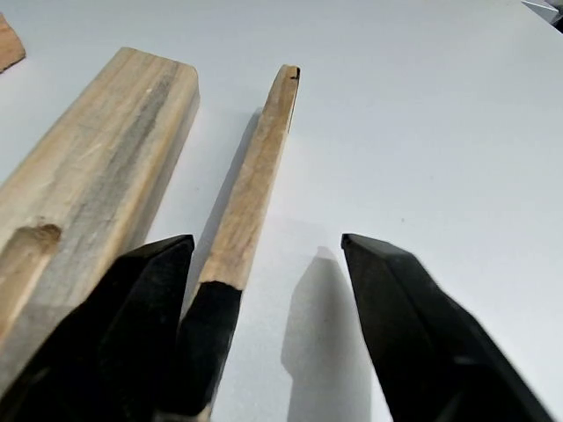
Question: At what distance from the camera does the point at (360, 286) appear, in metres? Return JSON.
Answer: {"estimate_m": 0.084}

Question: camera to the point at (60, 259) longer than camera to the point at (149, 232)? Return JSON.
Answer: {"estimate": false}

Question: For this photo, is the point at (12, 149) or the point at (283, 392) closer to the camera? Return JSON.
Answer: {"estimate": "point at (283, 392)"}

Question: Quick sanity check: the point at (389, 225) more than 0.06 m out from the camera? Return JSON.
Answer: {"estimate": true}

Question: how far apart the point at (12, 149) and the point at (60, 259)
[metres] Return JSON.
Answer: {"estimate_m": 0.081}

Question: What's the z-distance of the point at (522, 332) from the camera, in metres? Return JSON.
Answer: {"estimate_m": 0.105}

